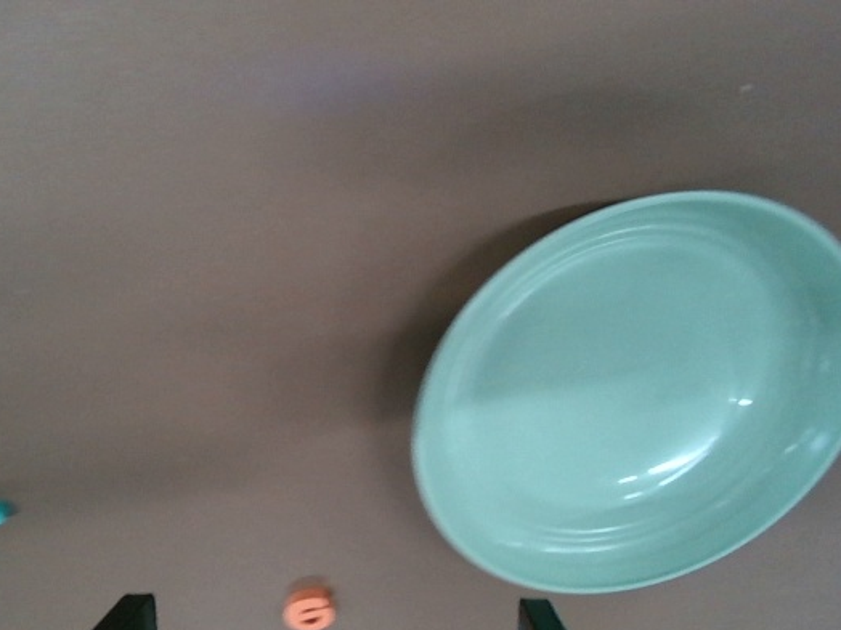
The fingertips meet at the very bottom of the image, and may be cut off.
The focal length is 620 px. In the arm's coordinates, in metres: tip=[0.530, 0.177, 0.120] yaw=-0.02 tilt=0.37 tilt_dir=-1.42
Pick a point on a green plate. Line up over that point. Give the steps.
Green plate: pixel (637, 385)
Going straight down, the gripper lands at: (338, 390)
Error right in the image ≈ 0.136 m
Error up in the image ≈ -0.001 m
Image right, in the arm's axes = (cos(yaw), sin(yaw)) = (cos(-0.02), sin(-0.02)) = (1.000, -0.020)
Image up, in the arm's axes = (-sin(yaw), cos(yaw)) = (0.020, 1.000)
Move = error right × image right + error up × image up = 0.136 × (1.000, -0.020) + (-0.001) × (0.020, 1.000) = (0.136, -0.004) m
New position = tip + move = (0.530, 0.177) + (0.136, -0.004) = (0.666, 0.173) m
Distance to move = √(0.136² + (-0.004)²) = 0.136 m
Lined up before the move (within 0.02 m)? 0.136 ≥ 0.02, so no
